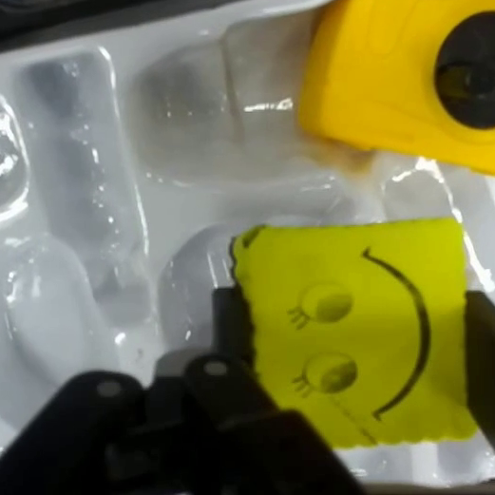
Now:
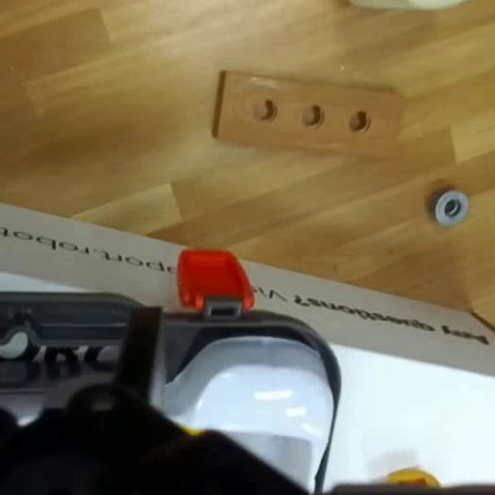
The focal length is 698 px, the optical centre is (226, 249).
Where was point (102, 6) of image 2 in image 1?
out of view
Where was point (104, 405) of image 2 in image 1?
on the gripper
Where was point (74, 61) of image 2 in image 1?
out of view
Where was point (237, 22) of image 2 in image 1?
out of view
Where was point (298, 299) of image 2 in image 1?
out of view
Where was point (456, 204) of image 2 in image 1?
out of view
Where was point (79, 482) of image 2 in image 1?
on the gripper
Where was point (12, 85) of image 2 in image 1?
out of view
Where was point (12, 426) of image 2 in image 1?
on the gripper
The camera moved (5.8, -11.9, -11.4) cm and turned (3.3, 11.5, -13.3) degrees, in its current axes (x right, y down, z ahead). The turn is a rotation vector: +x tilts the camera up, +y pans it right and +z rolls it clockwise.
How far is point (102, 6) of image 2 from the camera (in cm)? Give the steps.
In image 1: out of view, so can't triangulate
Estimated depth: about 38.2 cm
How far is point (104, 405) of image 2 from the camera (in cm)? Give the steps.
In image 1: it moves with the camera, so can't triangulate
Estimated depth: about 11.3 cm
